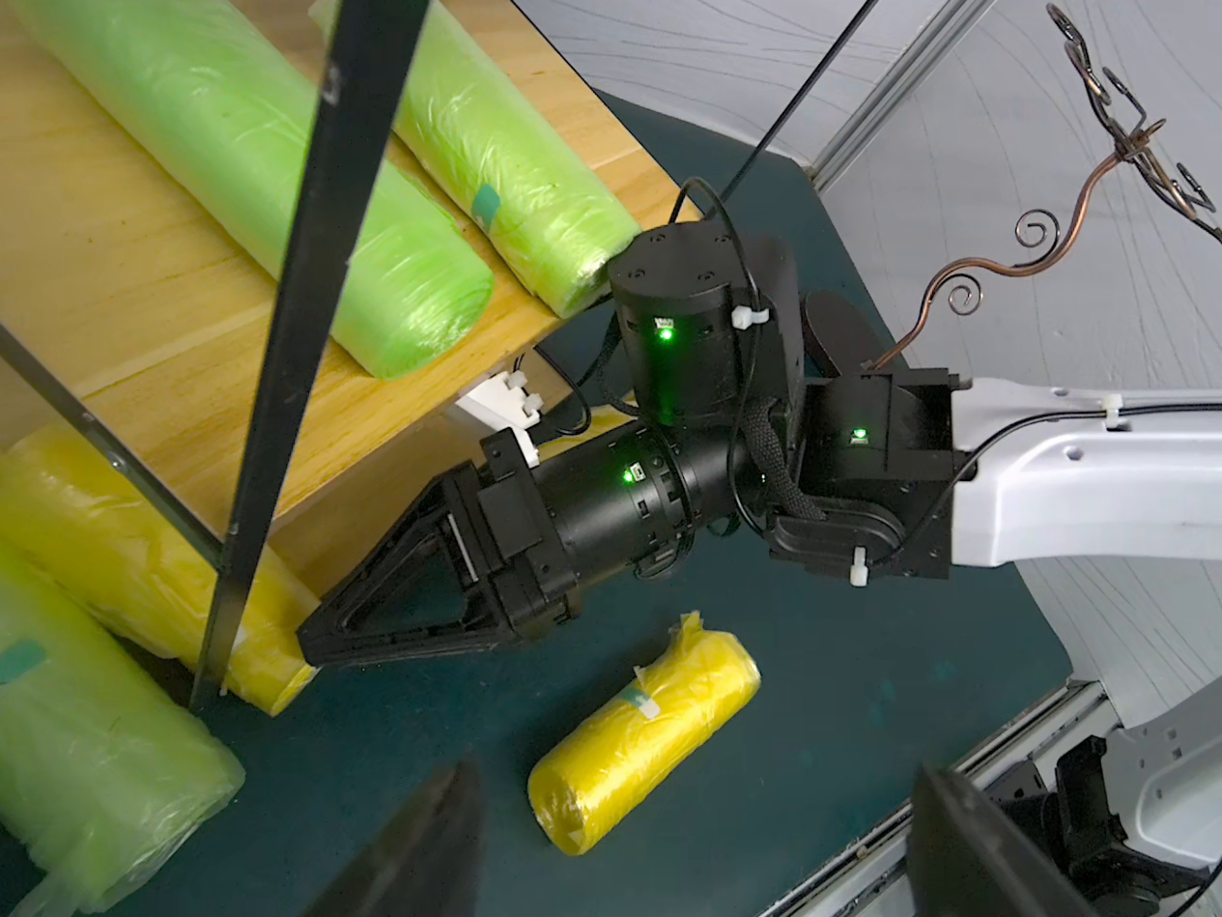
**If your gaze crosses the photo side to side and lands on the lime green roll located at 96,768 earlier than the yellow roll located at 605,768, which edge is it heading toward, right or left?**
Right

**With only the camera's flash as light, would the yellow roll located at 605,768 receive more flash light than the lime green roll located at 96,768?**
No

